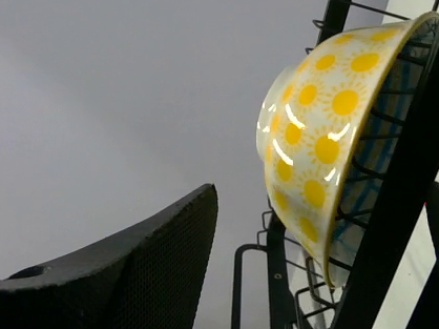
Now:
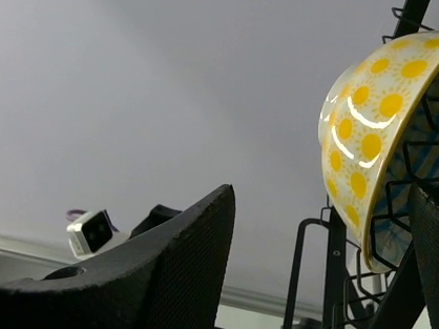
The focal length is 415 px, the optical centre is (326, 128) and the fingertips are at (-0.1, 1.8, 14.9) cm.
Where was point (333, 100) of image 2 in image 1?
[272, 107]
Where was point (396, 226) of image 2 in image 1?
[352, 227]
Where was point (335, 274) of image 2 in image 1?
[279, 297]
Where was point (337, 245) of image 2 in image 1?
[278, 268]
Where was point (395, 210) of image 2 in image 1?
[347, 210]
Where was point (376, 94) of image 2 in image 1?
[326, 91]
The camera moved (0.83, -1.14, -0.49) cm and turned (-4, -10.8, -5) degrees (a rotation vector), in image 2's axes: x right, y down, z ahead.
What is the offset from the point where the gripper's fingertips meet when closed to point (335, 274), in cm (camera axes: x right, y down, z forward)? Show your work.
Match in image 1: (279, 297)
Lens distortion: small
Corrected for the turn = (279, 297) rotated by (4, 10.8, 5) degrees = (345, 262)
Parallax in y = 262 − 274 = -12 px
Pixels from centre = 262 − 128 = 134 px
Depth = (focal length × move down − pixels from centre × move ahead) ÷ parallax = (415 × (-1.14) − 134 × (-0.49)) ÷ (-12) = (-473.1 − (-65.66)) ÷ (-12) = -407.44 ÷ (-12) = 34.0 cm
Right of the camera = (x − centre x) × depth ÷ focal length = (335 − 326) × 34.0 ÷ 415 = 0.7 cm
Down from the camera = (y − centre y) × depth ÷ focal length = (274 − 128) × 34.0 ÷ 415 = 12.0 cm
From the fingertips = (right, down, depth) − fingertips = (0.7, 12.0, 34.0) − (-0.1, 1.8, 14.9) = (0.8, 10.2, 19.1) cm
Between the fingers? no
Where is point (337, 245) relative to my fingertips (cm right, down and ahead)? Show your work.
Match in image 1: (278, 268)
Lens distortion: small
Corrected for the turn = (278, 268) rotated by (4, 10.8, 5) degrees = (346, 234)
Parallax in y = 234 − 245 = -11 px
Pixels from centre = 234 − 128 = 106 px
Depth = (focal length × move down − pixels from centre × move ahead) ÷ parallax = (415 × (-1.14) − 106 × (-0.49)) ÷ (-11) = (-473.1 − (-51.94)) ÷ (-11) = -421.16 ÷ (-11) = 38.3 cm
Right of the camera = (x − centre x) × depth ÷ focal length = (337 − 326) × 38.3 ÷ 415 = 1.0 cm
Down from the camera = (y − centre y) × depth ÷ focal length = (245 − 128) × 38.3 ÷ 415 = 10.8 cm
From the fingertips = (right, down, depth) − fingertips = (1.0, 10.8, 38.3) − (-0.1, 1.8, 14.9) = (1.1, 9.0, 23.4) cm
Between the fingers? no
